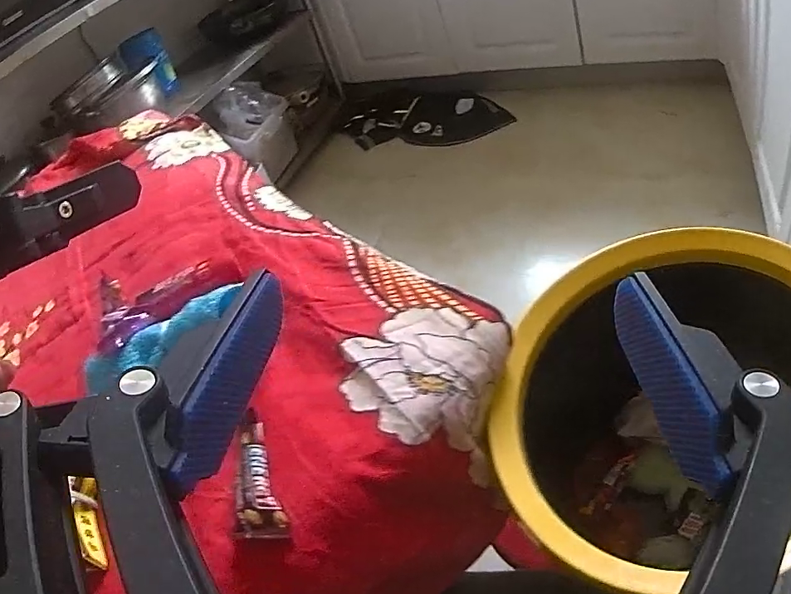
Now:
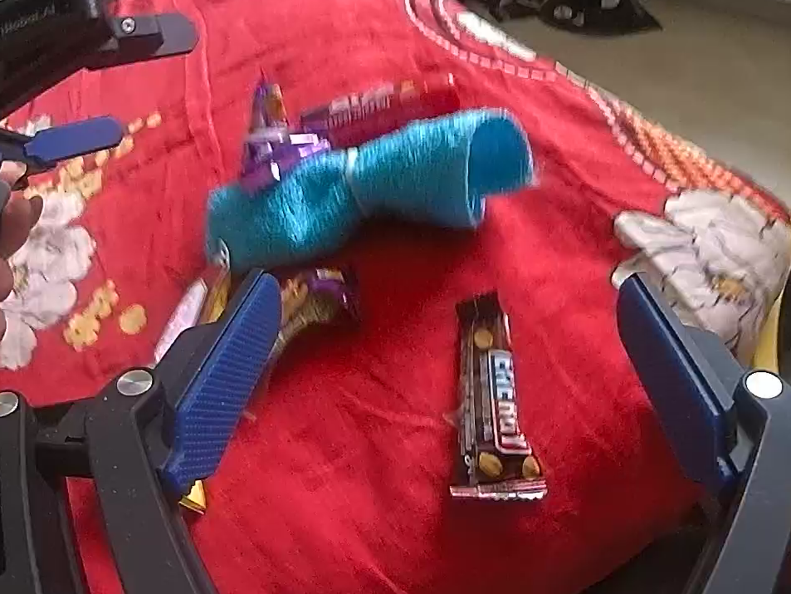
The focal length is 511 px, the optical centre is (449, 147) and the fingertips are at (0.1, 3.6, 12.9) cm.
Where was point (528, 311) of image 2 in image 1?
[278, 417]
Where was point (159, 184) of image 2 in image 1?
[59, 356]
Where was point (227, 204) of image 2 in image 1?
[95, 367]
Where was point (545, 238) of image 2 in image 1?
[296, 364]
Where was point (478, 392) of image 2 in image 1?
[242, 471]
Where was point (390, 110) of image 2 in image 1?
[192, 285]
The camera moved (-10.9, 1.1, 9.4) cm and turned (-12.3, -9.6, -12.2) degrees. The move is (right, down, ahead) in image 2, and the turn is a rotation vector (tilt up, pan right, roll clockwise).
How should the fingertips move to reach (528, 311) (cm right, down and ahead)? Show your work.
In image 1: (278, 417)
Lens distortion: too large to triangulate
Depth ≈ 20.0 cm
Right of the camera ≈ 3.2 cm
Down from the camera ≈ 6.7 cm
From the fingertips = (right, down, depth) - fingertips = (3.2, 6.7, 20.0) - (0.1, 3.6, 12.9) = (3.1, 3.1, 7.1) cm
Would the fingertips close on that exact spot? no
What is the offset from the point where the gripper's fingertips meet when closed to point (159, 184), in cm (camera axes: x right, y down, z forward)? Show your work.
In image 1: (59, 356)
Lens distortion: too large to triangulate
Depth ≈ 30.2 cm
Right of the camera ≈ -19.4 cm
Down from the camera ≈ 2.5 cm
From the fingertips = (right, down, depth) - fingertips = (-19.4, 2.5, 30.2) - (0.1, 3.6, 12.9) = (-19.5, -1.1, 17.3) cm
Would the fingertips close on that exact spot? no
